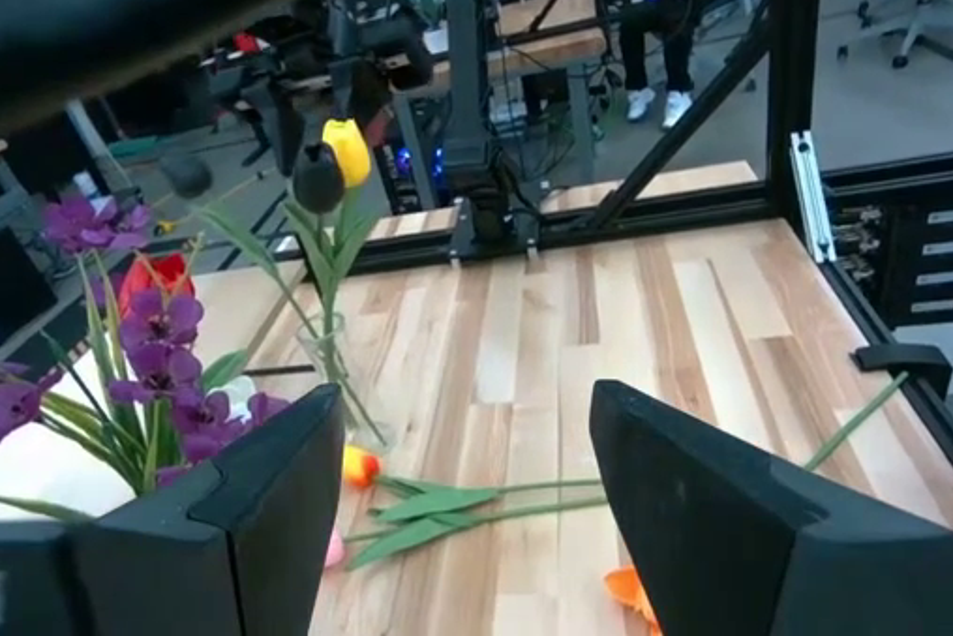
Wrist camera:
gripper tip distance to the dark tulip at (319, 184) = 29.0 cm
